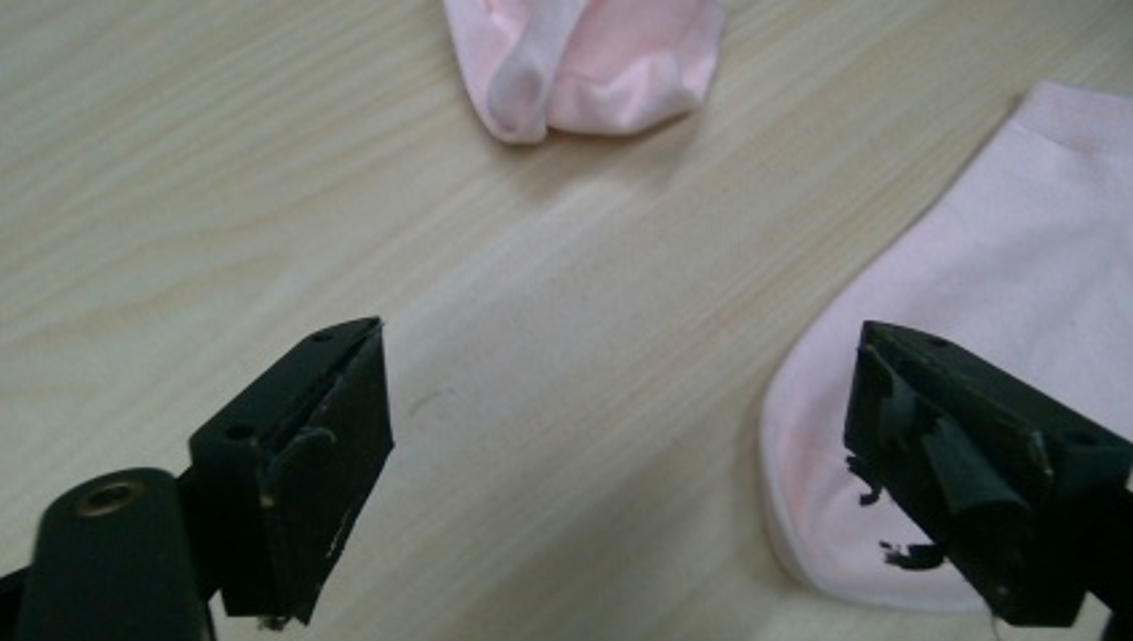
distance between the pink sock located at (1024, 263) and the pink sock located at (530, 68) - 15 centimeters.
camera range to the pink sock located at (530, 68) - 15 centimeters.
